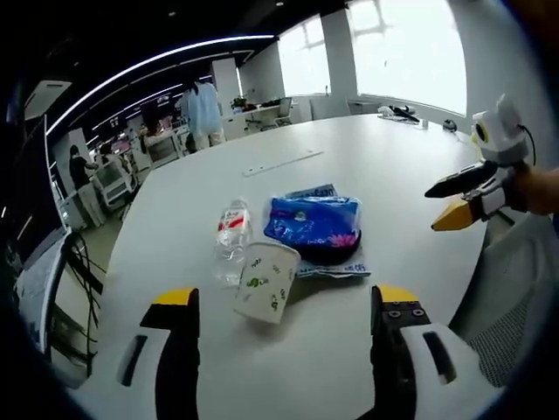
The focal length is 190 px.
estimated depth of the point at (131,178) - 1.942m
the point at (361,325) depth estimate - 0.169m
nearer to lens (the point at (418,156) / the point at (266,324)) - the point at (266,324)
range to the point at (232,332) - 0.182m
